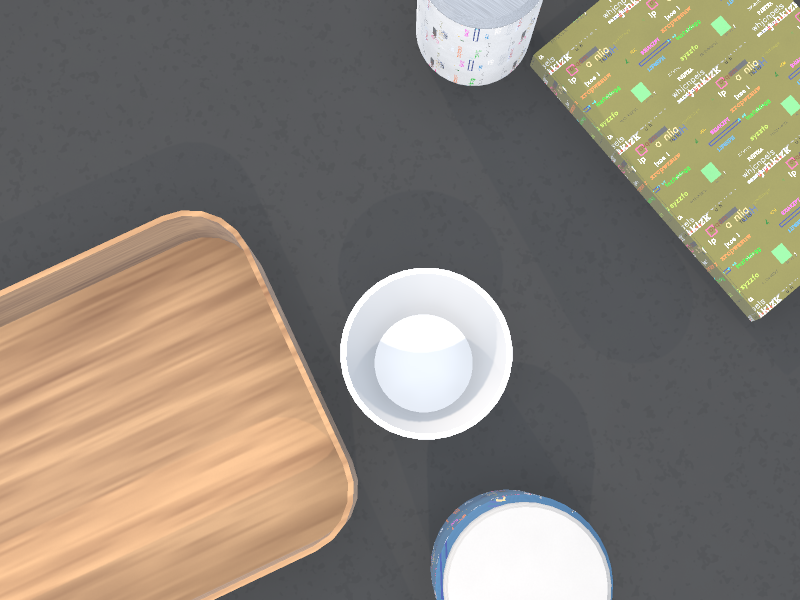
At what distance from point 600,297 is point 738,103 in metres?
0.133

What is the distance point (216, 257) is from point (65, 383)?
110 mm

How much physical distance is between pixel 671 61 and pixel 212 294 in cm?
29.0

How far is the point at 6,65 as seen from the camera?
849 millimetres

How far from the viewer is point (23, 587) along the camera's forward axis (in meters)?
0.814

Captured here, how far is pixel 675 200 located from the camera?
81.7 centimetres

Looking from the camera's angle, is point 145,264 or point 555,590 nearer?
point 555,590

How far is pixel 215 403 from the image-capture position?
825 mm

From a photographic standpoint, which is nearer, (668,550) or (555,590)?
(555,590)

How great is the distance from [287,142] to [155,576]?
10.06 inches

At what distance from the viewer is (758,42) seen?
827 millimetres

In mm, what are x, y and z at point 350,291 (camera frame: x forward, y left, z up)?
(835, 28, 5)

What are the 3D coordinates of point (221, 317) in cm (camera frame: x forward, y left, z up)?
(83.0, 10.1, -1.0)

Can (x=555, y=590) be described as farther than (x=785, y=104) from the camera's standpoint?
No

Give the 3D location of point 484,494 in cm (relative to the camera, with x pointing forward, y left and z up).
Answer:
(80.1, -4.6, -10.6)

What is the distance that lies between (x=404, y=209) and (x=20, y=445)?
25.3 cm

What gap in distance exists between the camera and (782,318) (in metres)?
0.834

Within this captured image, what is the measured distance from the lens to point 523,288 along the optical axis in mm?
835

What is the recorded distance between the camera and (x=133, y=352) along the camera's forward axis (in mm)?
828

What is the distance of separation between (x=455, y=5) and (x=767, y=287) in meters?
0.239

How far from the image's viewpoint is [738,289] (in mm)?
813
